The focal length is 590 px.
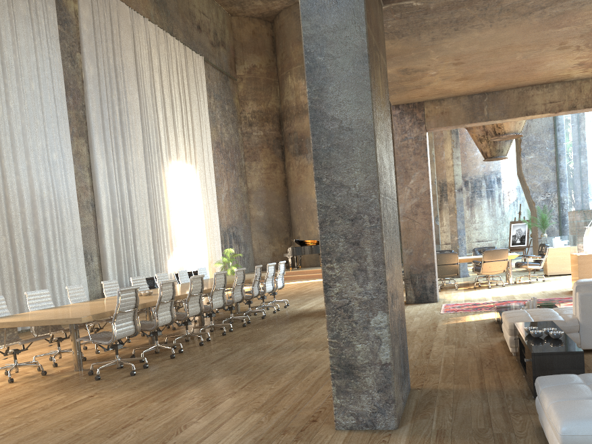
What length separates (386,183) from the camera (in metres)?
4.45

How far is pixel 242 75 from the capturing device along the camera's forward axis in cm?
2723

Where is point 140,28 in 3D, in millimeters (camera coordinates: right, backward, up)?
(-4665, -18759, 5765)

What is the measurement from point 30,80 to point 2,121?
146 centimetres

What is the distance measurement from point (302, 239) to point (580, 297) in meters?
21.0

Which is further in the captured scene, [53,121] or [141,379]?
[53,121]

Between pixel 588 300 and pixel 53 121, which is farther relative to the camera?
pixel 53 121

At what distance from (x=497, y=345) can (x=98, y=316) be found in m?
4.53

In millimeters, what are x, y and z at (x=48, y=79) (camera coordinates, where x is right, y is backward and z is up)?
(-5678, -14273, 3220)

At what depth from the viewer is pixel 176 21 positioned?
71.4 feet

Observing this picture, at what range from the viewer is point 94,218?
15.5m

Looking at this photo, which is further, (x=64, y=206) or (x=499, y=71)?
(x=64, y=206)

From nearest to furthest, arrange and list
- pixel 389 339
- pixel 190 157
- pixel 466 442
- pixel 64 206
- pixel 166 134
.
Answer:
pixel 466 442, pixel 389 339, pixel 64 206, pixel 166 134, pixel 190 157

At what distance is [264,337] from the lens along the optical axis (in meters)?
8.78

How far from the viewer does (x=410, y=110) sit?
11.6 metres

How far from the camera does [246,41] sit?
27.4 m

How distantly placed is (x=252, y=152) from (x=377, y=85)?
23000 millimetres

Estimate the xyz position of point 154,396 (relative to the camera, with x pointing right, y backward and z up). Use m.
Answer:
(-1.36, -5.62, -1.68)

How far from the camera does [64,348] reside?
9.53m

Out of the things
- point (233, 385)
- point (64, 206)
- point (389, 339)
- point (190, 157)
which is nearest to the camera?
point (389, 339)

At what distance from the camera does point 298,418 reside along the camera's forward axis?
4.44 metres

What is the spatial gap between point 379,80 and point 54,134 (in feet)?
38.0

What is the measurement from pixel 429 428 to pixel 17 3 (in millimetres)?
13387
